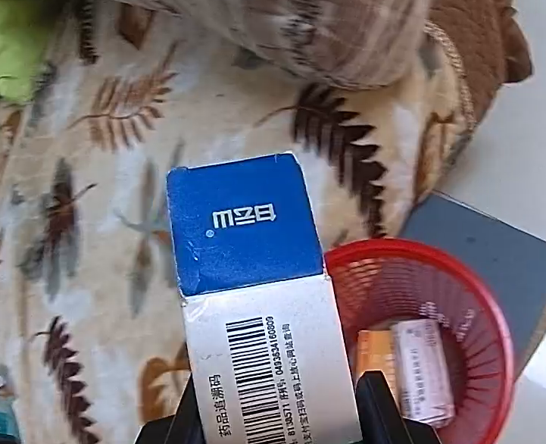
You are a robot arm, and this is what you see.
Q1. Camera-to-pixel column 251, row 35 range, in centimetres? Round it. Format: JSON
A1. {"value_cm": 35}

Q2. What's the depth of pixel column 43, row 436 in this frame, in centimetres? Round it. Format: JSON
A2. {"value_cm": 44}

Q3. Do you think pixel column 250, row 367 or pixel column 70, row 87 is closer to the camera? Format: JSON
A3. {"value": "pixel column 250, row 367"}

Q4. Estimate the real-world distance between pixel column 57, row 151 and pixel column 510, row 229. (Unit: centimetres) Round it. Format: JSON
A4. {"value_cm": 59}

Q5. Which of these is closer to the viewer: pixel column 510, row 229 or pixel column 57, row 151? Format: JSON
A5. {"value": "pixel column 510, row 229"}

Q6. Tell me the distance between the camera and pixel column 87, row 179. (Unit: centimetres) Round it. Format: JSON
A6. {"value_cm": 54}

